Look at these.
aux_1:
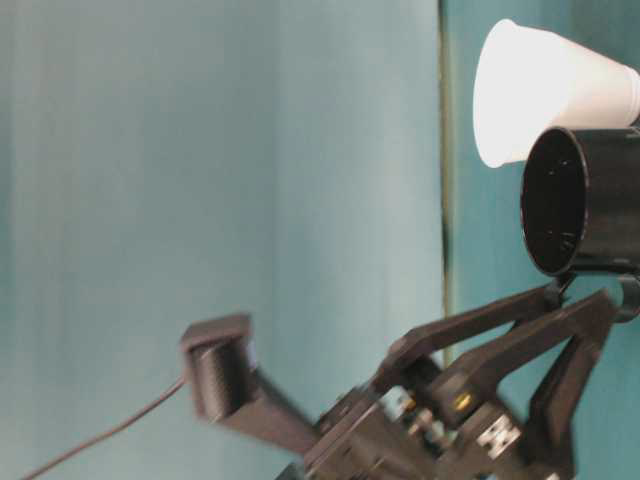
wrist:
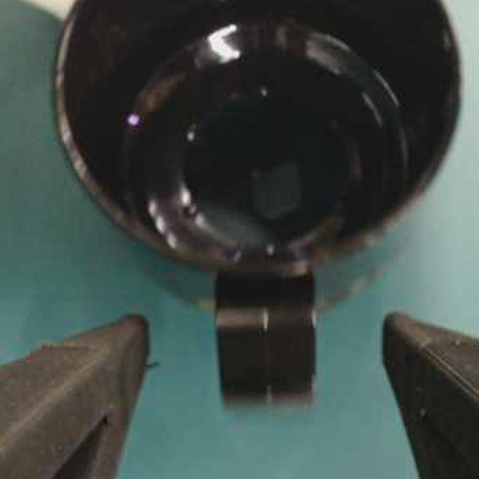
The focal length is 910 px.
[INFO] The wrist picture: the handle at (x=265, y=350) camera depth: 146 millimetres
